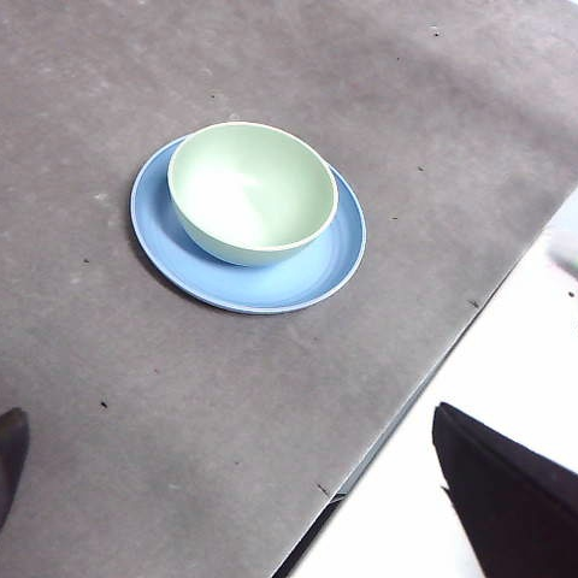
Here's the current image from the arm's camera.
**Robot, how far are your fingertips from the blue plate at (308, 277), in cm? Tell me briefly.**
33.7 cm.

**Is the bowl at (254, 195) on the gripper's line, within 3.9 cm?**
yes

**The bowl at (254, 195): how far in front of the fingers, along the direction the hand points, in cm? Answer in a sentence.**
That'd be 38.1 cm.

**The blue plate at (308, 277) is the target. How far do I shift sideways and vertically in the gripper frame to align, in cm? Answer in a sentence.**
Shift 6.2 cm to the right and 7.8 cm down.

